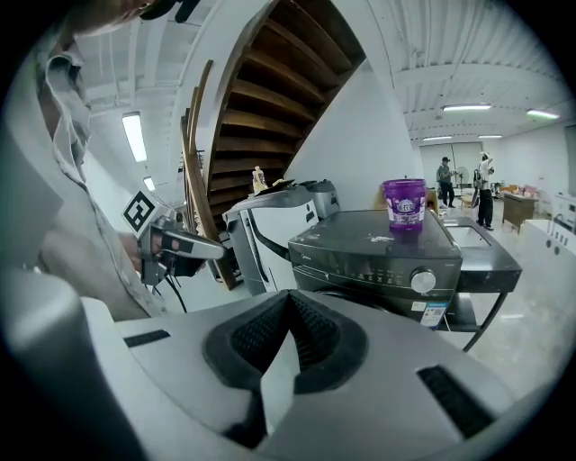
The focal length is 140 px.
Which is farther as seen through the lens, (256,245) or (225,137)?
(225,137)

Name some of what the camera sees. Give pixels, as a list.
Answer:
- black frame table (485, 261)
- round knob (423, 281)

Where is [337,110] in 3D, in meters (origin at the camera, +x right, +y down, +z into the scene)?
(0.643, -1.535, 1.401)

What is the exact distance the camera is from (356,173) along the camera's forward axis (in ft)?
5.087

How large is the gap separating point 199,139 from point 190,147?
0.673m

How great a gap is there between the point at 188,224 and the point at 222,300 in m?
2.324

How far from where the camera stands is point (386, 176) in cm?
135.4

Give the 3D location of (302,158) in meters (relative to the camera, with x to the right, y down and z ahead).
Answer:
(0.213, -1.070, 1.970)

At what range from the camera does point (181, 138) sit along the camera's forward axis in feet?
4.241

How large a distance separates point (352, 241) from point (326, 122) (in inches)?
73.83

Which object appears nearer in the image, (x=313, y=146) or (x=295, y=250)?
(x=295, y=250)

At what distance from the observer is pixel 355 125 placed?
4.454ft

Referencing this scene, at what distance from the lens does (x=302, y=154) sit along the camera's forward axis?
6.397 ft

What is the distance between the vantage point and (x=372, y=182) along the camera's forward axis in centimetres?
147.2

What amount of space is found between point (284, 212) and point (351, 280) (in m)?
0.556

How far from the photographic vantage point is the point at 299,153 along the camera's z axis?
1985 millimetres

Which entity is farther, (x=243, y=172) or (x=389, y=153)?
(x=243, y=172)

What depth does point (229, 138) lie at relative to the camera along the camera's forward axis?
127.0 cm
